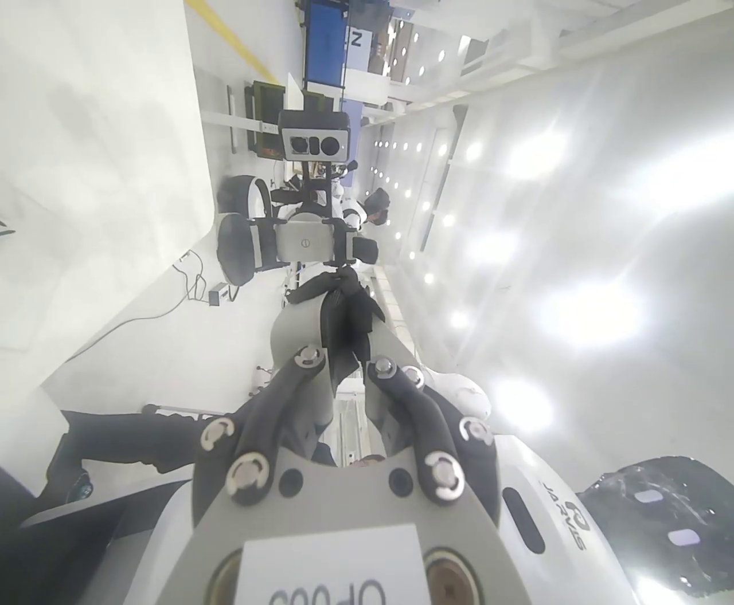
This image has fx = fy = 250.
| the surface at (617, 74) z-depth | 11 feet |
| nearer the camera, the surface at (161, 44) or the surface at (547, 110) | The surface at (161, 44) |
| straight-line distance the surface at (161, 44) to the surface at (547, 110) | 18 feet |
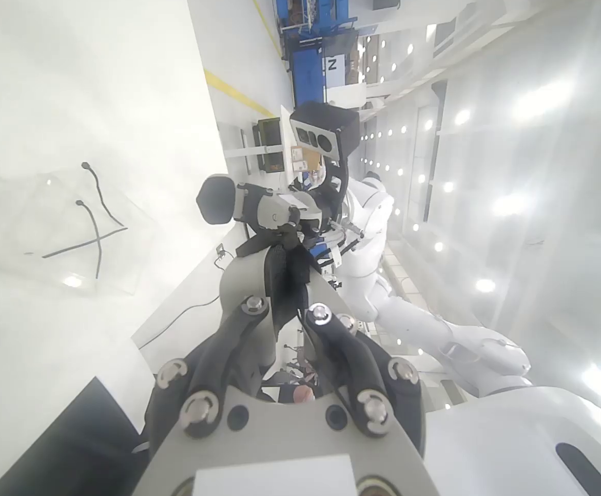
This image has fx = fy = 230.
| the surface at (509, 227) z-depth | 13 feet |
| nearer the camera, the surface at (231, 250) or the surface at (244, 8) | The surface at (231, 250) |
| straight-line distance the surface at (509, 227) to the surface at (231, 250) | 15 feet |
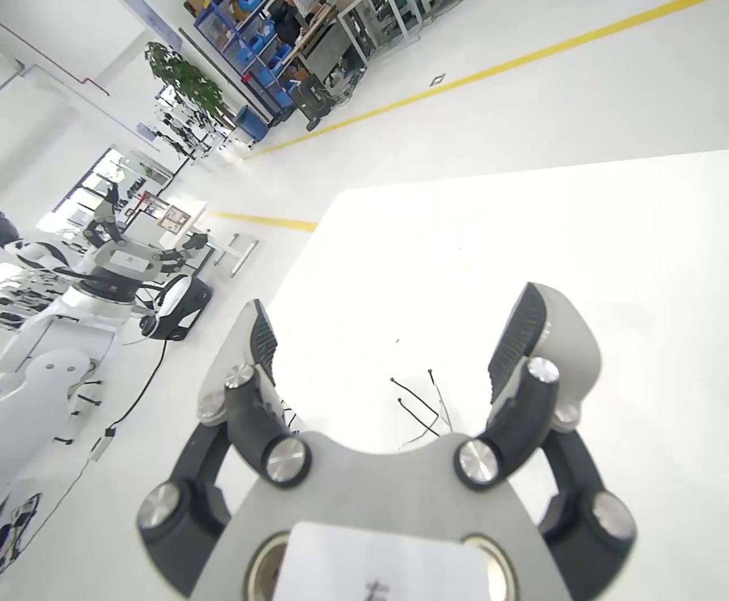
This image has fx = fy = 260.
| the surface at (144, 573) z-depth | 5 feet |
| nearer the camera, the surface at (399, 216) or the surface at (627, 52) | The surface at (399, 216) |
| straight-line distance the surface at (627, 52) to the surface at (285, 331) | 7 feet |
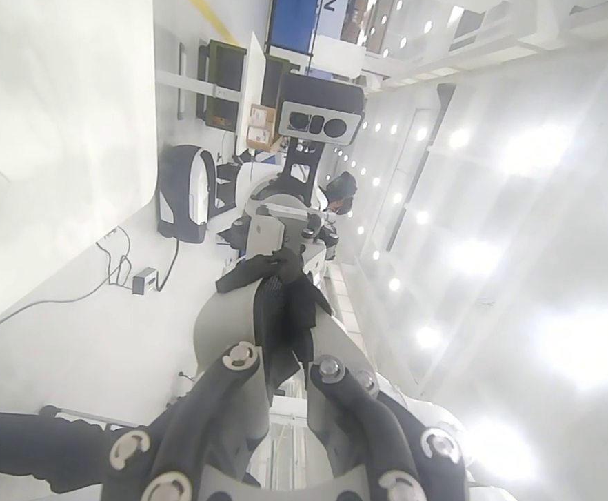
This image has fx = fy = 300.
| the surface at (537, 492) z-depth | 11 feet |
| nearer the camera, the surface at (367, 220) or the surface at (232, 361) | The surface at (232, 361) |
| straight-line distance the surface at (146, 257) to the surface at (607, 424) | 15 feet |
